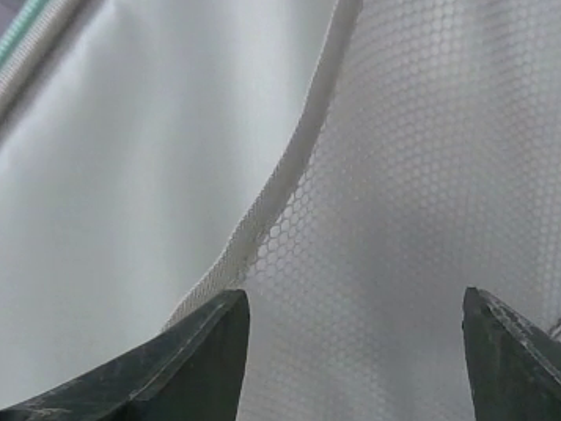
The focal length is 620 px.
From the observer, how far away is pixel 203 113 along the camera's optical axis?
197 mm

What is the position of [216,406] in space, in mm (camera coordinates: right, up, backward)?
(-12, -37, -117)

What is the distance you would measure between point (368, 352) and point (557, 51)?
0.415ft

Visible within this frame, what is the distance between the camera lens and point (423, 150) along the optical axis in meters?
0.205

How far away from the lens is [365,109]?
0.647ft

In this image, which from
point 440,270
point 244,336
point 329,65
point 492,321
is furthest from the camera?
point 440,270

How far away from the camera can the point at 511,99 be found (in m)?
0.205

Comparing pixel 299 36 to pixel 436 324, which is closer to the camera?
pixel 299 36

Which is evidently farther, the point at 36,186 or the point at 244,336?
the point at 36,186

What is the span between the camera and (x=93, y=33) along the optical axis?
18.9cm

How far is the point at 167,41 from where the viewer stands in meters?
0.193

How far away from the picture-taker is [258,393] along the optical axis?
0.218 m

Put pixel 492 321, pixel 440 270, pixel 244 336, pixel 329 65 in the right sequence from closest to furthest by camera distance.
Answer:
pixel 492 321
pixel 244 336
pixel 329 65
pixel 440 270

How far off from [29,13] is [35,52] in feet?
0.036

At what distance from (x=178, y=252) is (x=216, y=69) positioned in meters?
0.058

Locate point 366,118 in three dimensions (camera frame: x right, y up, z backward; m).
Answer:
(0.028, 0.029, -0.198)

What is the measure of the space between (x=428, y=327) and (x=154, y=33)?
0.140 m

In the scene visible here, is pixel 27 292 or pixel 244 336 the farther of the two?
pixel 27 292

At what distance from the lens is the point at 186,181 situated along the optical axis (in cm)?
19.9

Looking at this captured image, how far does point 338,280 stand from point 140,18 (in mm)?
104

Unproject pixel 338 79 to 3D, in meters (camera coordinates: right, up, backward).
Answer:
(0.018, 0.041, -0.193)

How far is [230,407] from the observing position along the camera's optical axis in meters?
0.130

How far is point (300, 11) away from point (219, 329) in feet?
0.367
